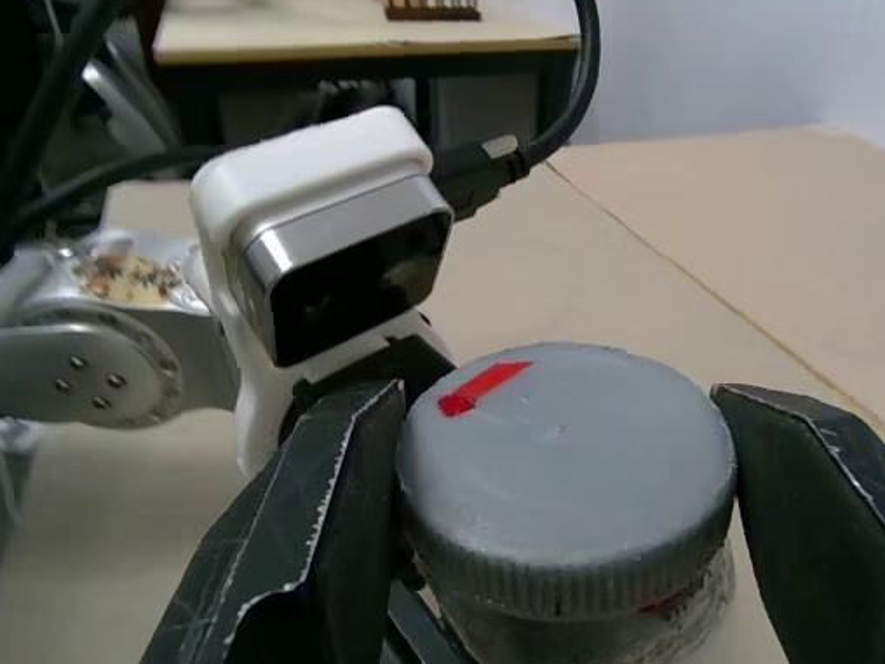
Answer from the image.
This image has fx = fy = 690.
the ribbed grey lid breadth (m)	0.043
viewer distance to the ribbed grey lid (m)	0.091
